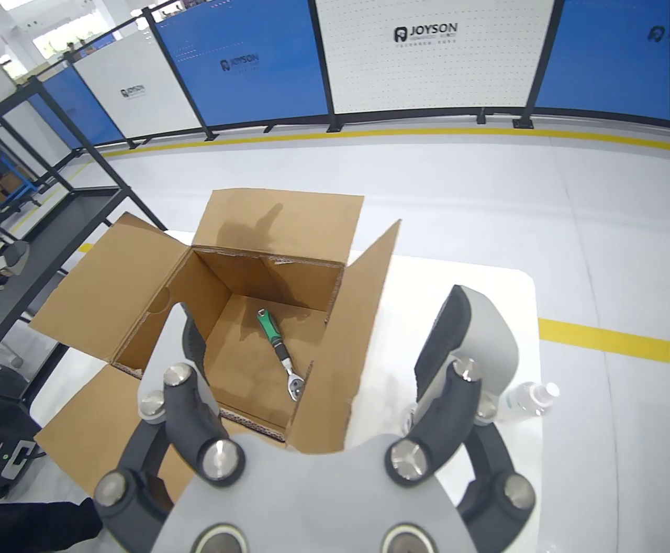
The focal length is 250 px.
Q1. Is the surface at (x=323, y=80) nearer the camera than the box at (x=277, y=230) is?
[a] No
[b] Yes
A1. a

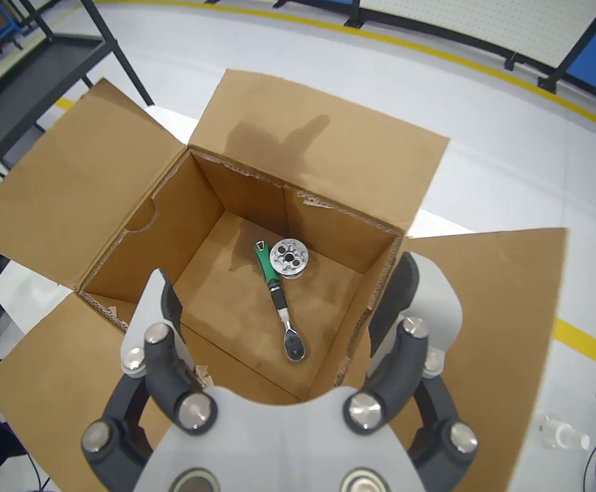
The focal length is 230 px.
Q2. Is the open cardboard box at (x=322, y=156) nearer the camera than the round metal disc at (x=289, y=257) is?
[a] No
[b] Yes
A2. b

